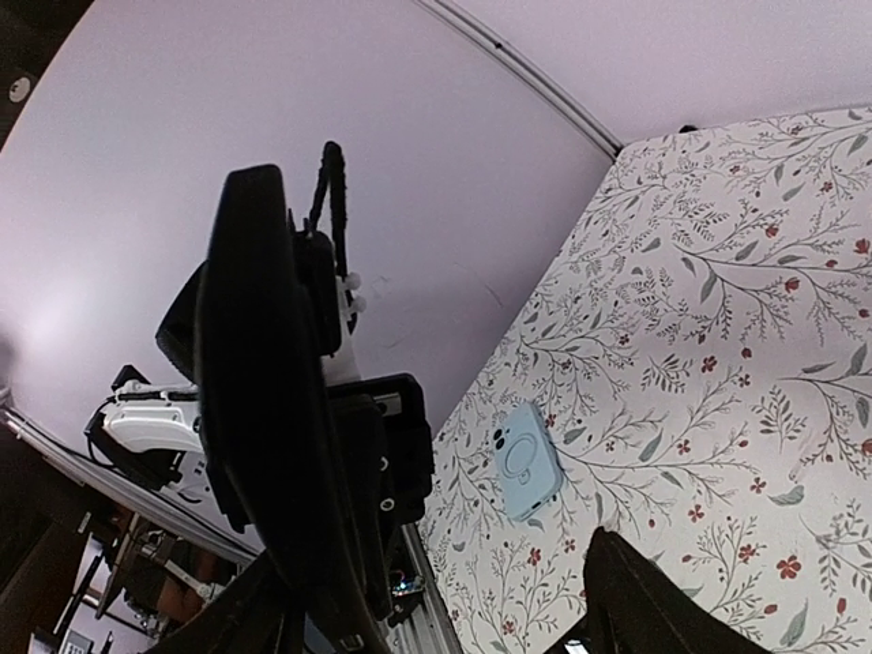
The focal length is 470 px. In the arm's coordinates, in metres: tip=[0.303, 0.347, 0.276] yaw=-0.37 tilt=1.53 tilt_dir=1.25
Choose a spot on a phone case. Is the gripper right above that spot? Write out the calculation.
Phone case: pixel (532, 476)
Going straight down, the gripper lands at: (799, 647)
Gap right in the picture: about -0.165 m
Gap up in the picture: about 0.285 m
Picture right, in the arm's axes = (cos(yaw), sin(yaw)) = (cos(-0.37), sin(-0.37)) = (0.932, -0.362)
Picture up, in the arm's axes = (-sin(yaw), cos(yaw)) = (0.362, 0.932)
Move = gap right * picture right + gap up * picture up = -0.165 * (0.932, -0.362) + 0.285 * (0.362, 0.932) = (-0.051, 0.325) m
New position = tip + move = (0.303, 0.347) + (-0.051, 0.325) = (0.252, 0.672) m
Distance to move = sqrt((-0.051)^2 + 0.325^2) = 0.329 m
Lined up (within 0.02 m)? 0.329 >= 0.02, so no
